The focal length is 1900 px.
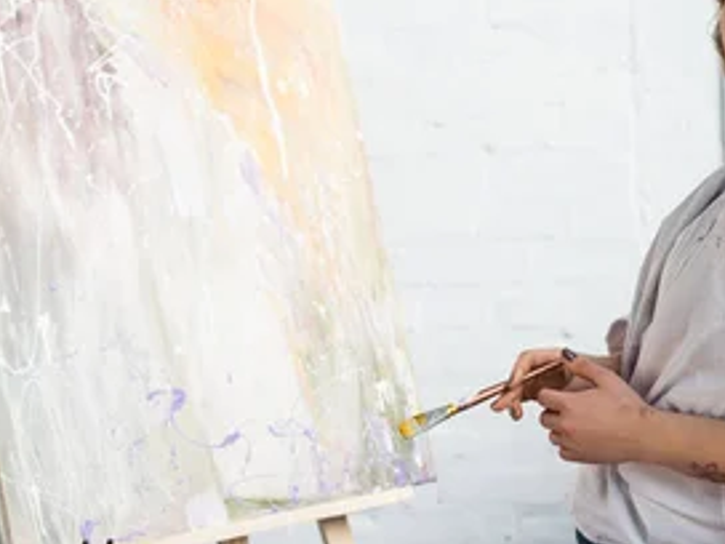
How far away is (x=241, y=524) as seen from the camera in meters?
2.21

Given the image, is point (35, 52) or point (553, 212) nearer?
point (35, 52)

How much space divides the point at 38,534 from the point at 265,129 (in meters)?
0.57

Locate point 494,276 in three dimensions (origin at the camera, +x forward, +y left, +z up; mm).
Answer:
(3408, -236, -7)

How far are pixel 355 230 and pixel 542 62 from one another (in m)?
1.11

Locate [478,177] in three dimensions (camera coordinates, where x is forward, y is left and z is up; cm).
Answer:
(339, -21, 17)

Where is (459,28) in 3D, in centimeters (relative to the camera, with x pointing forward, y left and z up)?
(337, -17, 43)

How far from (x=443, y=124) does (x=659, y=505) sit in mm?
1635

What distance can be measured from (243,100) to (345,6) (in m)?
1.08

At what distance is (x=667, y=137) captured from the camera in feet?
11.0

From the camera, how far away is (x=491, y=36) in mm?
3367

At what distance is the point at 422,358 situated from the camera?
11.3 feet

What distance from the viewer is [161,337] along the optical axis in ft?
7.34

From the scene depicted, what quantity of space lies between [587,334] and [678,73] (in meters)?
0.49

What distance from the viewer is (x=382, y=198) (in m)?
3.42

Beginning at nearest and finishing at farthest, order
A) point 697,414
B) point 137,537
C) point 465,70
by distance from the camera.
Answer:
point 697,414, point 137,537, point 465,70

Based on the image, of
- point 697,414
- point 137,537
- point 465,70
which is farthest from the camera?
point 465,70

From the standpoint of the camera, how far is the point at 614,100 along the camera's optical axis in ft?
11.0

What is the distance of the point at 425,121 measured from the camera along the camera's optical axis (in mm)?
3392

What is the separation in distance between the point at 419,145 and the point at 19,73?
1243mm

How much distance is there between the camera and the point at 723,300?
69.2 inches

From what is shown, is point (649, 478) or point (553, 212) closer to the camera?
point (649, 478)

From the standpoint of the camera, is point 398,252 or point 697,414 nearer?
point 697,414
